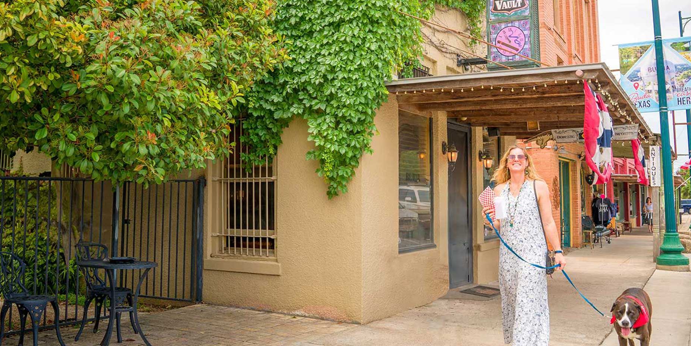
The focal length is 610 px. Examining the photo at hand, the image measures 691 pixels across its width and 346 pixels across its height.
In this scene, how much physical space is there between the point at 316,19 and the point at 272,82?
97cm

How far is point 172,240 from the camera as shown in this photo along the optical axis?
910 cm

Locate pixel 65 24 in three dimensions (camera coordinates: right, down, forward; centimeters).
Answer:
(-207, -110, 446)

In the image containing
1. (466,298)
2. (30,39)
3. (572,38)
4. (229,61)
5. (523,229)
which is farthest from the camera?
(572,38)

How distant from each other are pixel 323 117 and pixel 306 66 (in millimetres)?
670

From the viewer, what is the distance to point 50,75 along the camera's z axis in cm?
459

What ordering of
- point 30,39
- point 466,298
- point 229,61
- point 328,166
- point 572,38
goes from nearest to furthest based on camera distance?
point 30,39 < point 229,61 < point 328,166 < point 466,298 < point 572,38

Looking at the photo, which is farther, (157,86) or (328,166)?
(328,166)

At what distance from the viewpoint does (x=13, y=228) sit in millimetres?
6411

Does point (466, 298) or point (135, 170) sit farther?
point (466, 298)

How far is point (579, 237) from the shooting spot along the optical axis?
18383 mm

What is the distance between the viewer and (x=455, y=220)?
1016 cm

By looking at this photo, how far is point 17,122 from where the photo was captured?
17.7 ft

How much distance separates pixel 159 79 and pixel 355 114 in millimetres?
2957

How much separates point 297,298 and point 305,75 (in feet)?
9.36

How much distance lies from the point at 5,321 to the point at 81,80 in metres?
4.56

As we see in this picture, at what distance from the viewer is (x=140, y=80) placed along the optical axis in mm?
4481

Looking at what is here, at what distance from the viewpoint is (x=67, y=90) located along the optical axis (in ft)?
15.2

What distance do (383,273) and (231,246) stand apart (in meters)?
2.31

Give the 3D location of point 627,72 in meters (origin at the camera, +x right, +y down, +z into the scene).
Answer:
(6.63, -2.37, 14.37)

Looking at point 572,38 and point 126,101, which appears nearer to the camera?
point 126,101

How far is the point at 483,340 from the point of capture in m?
6.49

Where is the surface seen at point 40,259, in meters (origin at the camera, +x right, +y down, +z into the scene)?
(-5.36, 1.52, 10.60)
